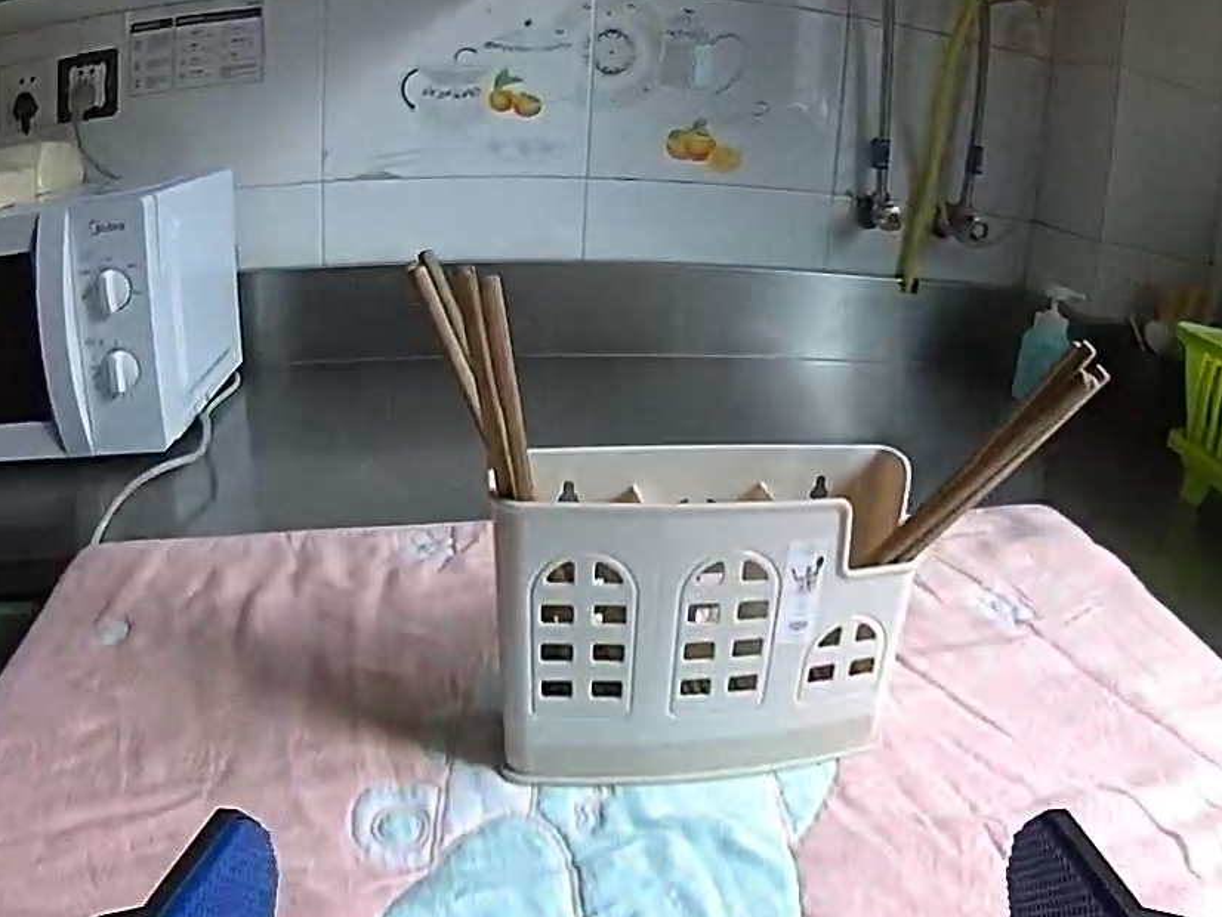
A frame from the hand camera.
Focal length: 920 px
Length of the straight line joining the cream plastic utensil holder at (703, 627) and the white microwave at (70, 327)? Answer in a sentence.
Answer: It comes to 65.2 cm.
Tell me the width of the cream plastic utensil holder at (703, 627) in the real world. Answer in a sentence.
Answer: I'd estimate 18.9 cm.
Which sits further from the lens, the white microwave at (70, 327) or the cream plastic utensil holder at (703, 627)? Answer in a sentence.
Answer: The white microwave is the farther one.
